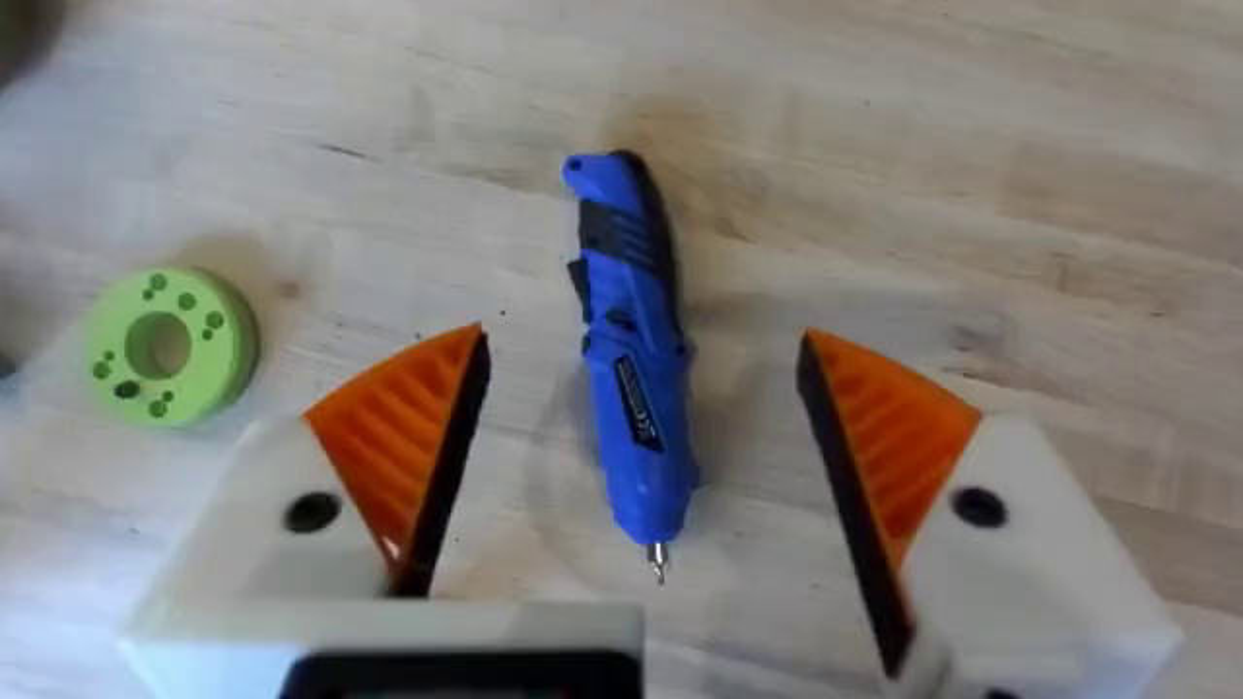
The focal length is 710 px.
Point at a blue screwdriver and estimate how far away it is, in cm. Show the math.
Location: (624, 270)
Endpoints: (604, 155), (669, 561)
Span in pixels = sqrt((669 - 604)^2 + (561 - 155)^2) = 411 px
Physical span: about 22.0 cm
Depth = focal length * physical span / span in pixels = 710 * 22.0 / 411 = 38.0 cm
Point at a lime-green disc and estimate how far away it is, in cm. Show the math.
Location: (169, 323)
Endpoints: (88, 347), (257, 347)
Span in pixels = 257 - 88 = 169 px
Physical span: about 8.8 cm
Depth = focal length * physical span / span in pixels = 710 * 8.8 / 169 = 37.0 cm
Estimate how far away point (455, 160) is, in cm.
40.2
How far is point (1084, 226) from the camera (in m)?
0.39
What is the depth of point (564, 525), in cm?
39.4
